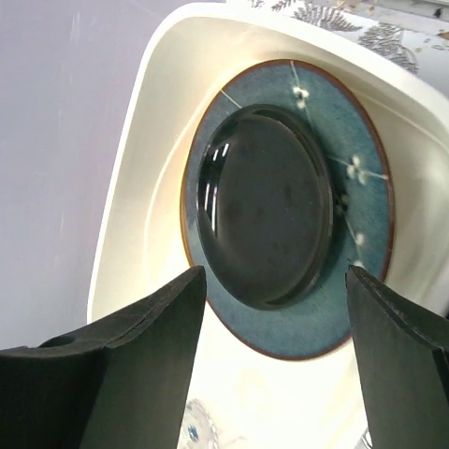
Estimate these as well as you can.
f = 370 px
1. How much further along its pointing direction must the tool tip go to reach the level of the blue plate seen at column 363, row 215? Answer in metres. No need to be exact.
0.07 metres
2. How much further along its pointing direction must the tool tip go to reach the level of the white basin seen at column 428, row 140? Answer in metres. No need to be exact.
0.10 metres
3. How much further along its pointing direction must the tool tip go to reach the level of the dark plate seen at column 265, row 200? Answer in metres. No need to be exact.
0.11 metres
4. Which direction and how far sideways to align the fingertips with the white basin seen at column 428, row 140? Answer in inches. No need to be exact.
right: 4 inches
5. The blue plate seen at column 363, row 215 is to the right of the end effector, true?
yes
